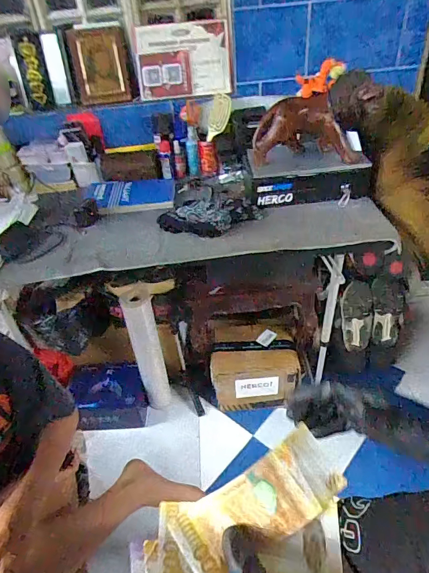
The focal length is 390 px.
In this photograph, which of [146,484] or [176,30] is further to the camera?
[176,30]

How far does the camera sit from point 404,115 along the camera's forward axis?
982mm

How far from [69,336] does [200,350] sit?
1.463 ft

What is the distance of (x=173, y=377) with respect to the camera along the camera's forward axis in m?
1.397

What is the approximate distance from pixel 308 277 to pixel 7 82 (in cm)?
107.5

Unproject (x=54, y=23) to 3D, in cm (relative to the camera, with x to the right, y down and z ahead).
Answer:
(-47.5, -77.9, 114.3)

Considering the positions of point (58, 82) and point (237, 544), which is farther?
point (58, 82)

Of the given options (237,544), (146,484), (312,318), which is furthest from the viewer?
(312,318)

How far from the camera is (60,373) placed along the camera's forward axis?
1.294 meters

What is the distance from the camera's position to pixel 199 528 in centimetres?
34.3

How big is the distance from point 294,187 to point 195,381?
0.765 metres

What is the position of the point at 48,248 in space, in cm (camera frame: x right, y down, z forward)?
(-43.4, -9.8, 100.5)

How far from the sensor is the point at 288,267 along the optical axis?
47.90 inches

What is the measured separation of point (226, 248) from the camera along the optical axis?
3.083 ft

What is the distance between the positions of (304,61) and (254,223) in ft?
2.380

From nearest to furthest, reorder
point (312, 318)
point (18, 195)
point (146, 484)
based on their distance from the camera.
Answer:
point (146, 484) < point (18, 195) < point (312, 318)

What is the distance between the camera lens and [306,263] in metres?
1.194

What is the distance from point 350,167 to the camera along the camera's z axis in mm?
1028

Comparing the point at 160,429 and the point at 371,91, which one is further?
the point at 160,429

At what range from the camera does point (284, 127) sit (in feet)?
3.344

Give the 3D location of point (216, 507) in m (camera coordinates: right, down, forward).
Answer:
(0.002, 0.196, 0.342)

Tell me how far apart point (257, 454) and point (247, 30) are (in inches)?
51.89

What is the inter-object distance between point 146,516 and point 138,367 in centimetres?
64.0
